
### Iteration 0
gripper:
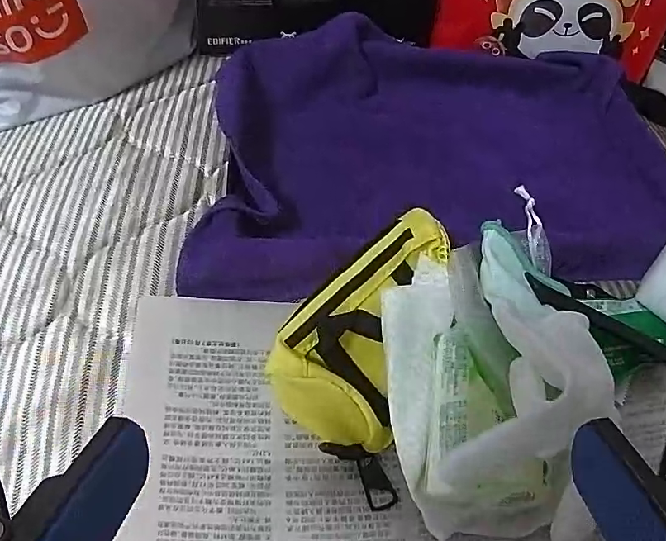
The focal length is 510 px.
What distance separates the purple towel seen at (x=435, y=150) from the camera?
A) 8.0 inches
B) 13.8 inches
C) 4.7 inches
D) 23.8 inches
B

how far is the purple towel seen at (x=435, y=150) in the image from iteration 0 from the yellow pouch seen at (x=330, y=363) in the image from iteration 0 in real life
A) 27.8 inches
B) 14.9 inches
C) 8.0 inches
C

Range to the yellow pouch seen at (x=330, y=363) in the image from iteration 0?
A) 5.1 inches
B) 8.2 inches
B


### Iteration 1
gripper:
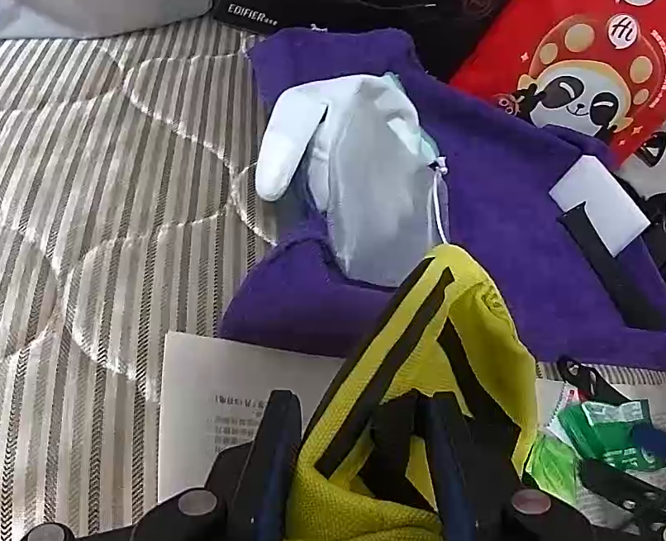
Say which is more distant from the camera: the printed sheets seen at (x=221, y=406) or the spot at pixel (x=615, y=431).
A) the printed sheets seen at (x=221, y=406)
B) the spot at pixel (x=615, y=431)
B

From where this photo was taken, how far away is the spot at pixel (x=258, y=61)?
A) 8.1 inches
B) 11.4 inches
B

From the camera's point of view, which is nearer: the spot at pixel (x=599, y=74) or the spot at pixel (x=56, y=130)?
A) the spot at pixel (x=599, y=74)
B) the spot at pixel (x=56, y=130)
B

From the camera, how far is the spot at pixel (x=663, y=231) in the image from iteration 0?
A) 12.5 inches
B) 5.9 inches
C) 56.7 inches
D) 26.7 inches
A

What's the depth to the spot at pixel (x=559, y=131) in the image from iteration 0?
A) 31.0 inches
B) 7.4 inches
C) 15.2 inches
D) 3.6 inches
C

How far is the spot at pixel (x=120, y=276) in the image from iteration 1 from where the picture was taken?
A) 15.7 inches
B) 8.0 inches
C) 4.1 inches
B

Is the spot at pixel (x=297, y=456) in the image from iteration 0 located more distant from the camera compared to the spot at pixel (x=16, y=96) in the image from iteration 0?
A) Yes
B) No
B

